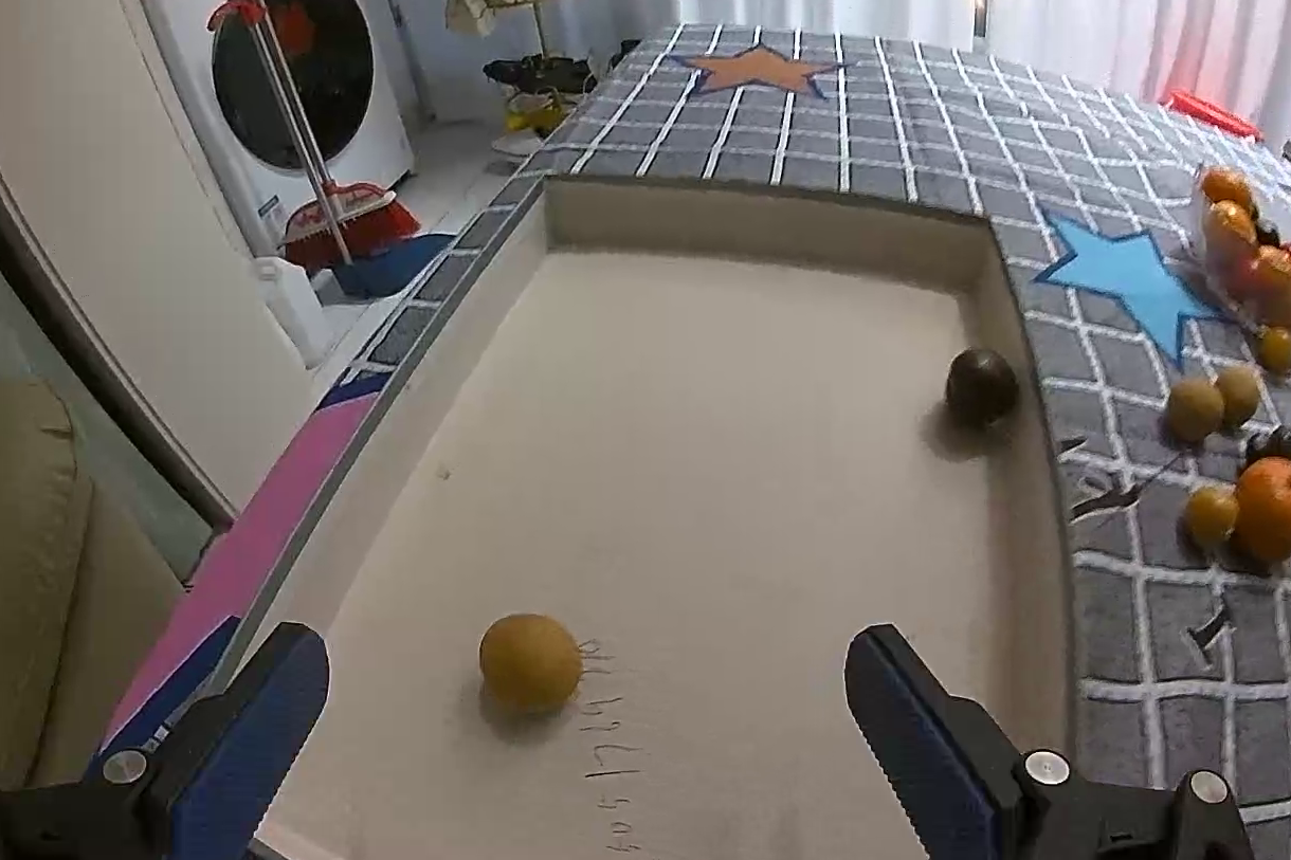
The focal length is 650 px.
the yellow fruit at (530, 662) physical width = 2.6 centimetres
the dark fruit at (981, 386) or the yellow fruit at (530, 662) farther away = the dark fruit
